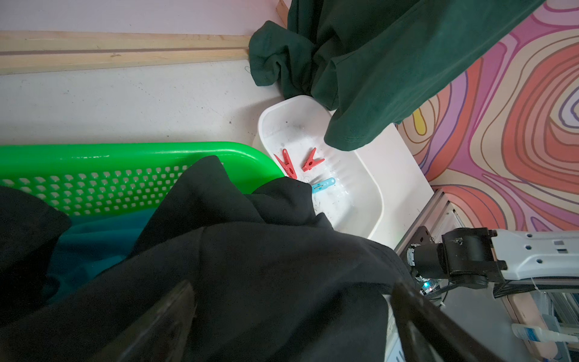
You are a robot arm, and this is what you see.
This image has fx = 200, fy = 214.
Query: Looking at the image, is the green basket located at (125, 150) situated on the gripper's left or right?
Result: Left
Query: How far is the white tray located at (374, 201) displaced sideways from the gripper fingers? (Unit: mm) Roughly is fine.
Result: 155 mm to the right
Query: Is the gripper going to be short of the green basket located at (125, 150) even after moving 200 mm in the direction it points? True or false?
Result: False
Query: The white tray located at (374, 201): still ahead of the fingertips after they advance 500 mm in the direction they face? True or false?
Result: False
